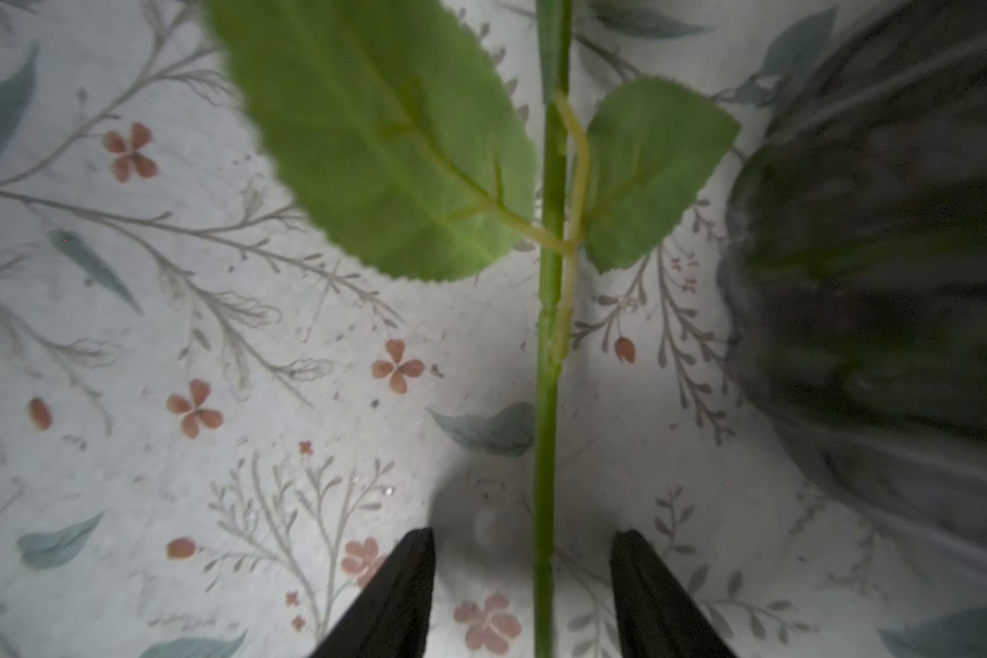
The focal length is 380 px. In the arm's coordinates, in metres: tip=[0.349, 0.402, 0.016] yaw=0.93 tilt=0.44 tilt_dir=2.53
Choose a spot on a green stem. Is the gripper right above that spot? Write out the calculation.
Green stem: pixel (552, 52)
Where the gripper would land: (530, 544)
Error right in the picture ≈ 0.005 m
Error up in the picture ≈ 0.111 m
Picture right, in the arm's axes = (cos(yaw), sin(yaw)) = (cos(0.93), sin(0.93)) = (0.598, 0.802)
Picture up, in the arm's axes = (-sin(yaw), cos(yaw)) = (-0.802, 0.598)
Move = error right · picture right + error up · picture up = 0.005 · (0.598, 0.802) + 0.111 · (-0.802, 0.598) = (-0.086, 0.070) m
New position = tip + move = (0.349, 0.402) + (-0.086, 0.070) = (0.263, 0.472) m
Distance to move = √((-0.086)² + 0.070²) = 0.111 m
Lined up (within 0.02 m)? 0.111 ≥ 0.02, so no
